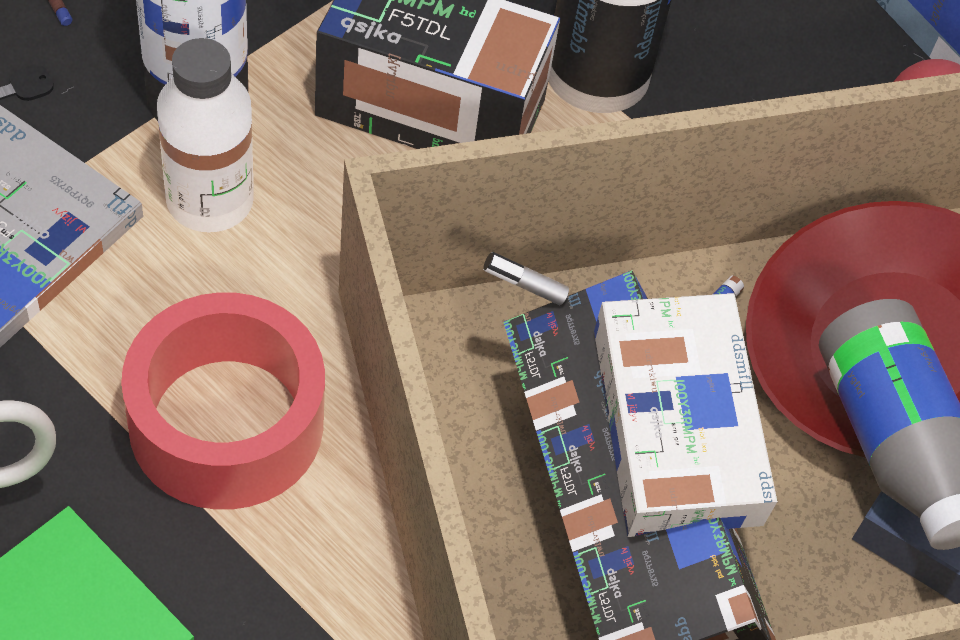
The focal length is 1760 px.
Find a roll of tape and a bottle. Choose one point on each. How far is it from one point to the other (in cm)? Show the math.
Roll of tape: at (215, 341), depth ~ 93.1 cm
Bottle: at (206, 139), depth ~ 92.5 cm
Gap across the image ~ 10.6 cm
Depth gap = 93.1 - 92.5 = 0.6 cm
Distance = sqrt(gap across the image**2 + depth gap**2) = sqrt(10.6**2 + 0.6**2) = 10.6 cm
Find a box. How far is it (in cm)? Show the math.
Position in the image: (433, 68)
Edges: (316, 74), (549, 74)
Apparent size = 549 - 316 = 233 px
Physical size ~ 13.4 cm
Depth = focal length * physical size / apparent size = 1760 * 13.4 / 233 = 101.2 cm
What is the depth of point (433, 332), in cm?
96.8
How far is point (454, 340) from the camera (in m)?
0.97
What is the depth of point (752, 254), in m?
1.02
